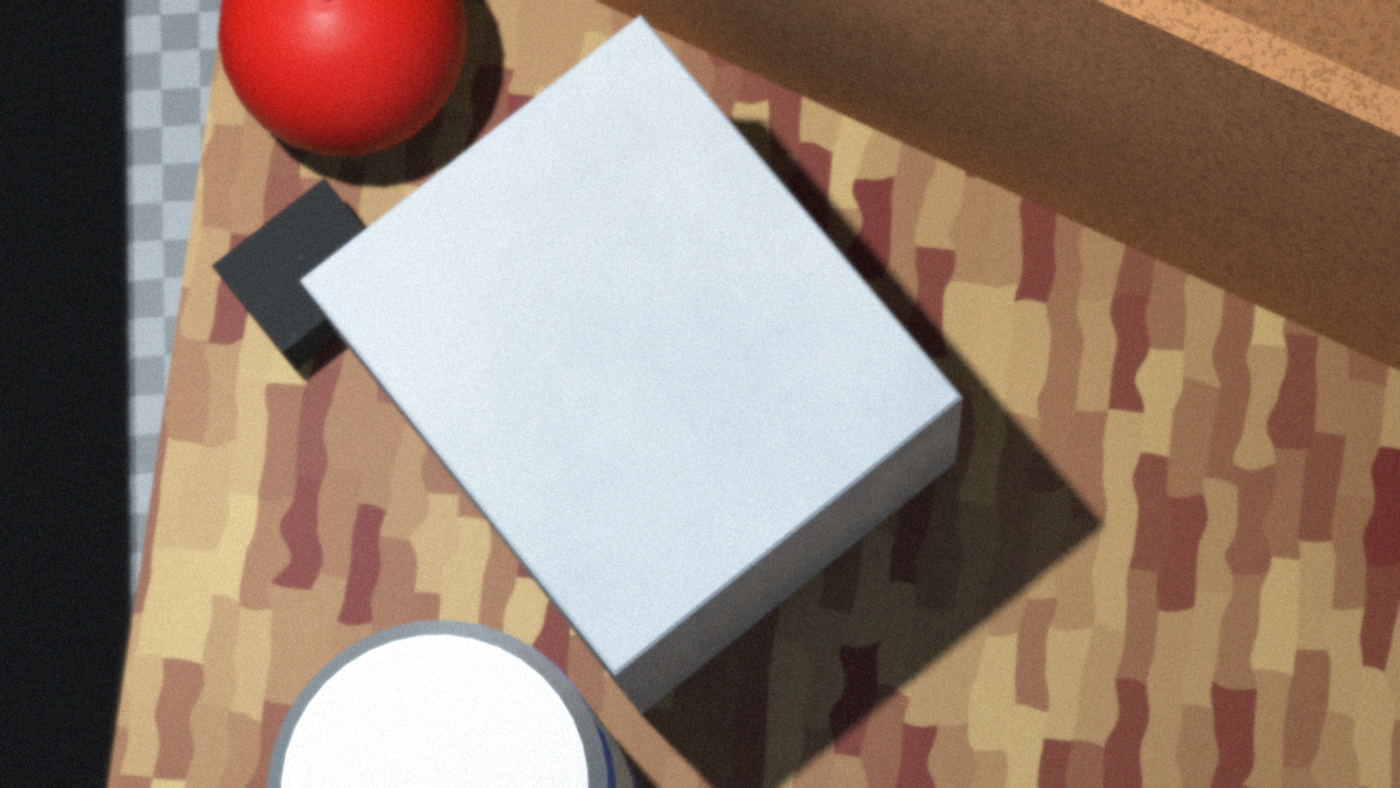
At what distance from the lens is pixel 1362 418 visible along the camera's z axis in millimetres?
837

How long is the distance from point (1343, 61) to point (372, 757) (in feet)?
1.03

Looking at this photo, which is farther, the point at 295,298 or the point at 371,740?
the point at 295,298

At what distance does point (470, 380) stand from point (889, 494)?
110mm

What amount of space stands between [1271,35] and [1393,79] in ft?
0.59

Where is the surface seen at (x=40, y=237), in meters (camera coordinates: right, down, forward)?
(-0.314, -0.074, 1.601)

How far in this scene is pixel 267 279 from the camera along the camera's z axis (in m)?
0.84

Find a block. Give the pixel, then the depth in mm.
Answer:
(281,267), 839 mm

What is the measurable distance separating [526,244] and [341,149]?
0.08 metres

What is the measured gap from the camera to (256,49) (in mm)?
819

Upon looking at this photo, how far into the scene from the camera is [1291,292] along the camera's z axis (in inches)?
32.25

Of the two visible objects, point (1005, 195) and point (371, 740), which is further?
point (1005, 195)

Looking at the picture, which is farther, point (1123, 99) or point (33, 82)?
point (33, 82)

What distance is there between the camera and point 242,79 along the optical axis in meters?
0.83

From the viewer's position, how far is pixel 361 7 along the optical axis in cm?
81.4

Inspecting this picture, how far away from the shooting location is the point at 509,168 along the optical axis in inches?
30.59

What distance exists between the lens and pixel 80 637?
1561mm

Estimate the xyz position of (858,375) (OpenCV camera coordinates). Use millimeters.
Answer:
(36, -4, 763)
